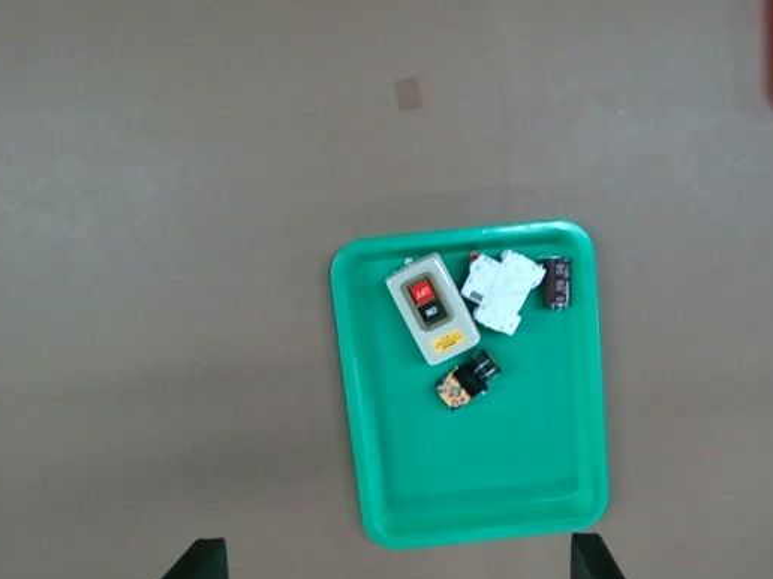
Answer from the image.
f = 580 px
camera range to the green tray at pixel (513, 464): 64cm
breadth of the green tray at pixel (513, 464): 27cm
